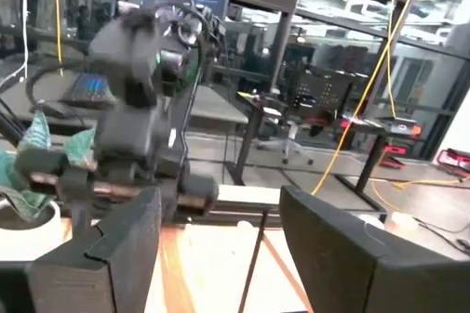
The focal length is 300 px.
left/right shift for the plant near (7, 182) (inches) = 10.0 to the left
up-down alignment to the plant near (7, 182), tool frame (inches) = 4.9 down
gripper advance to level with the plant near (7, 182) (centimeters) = 24.9
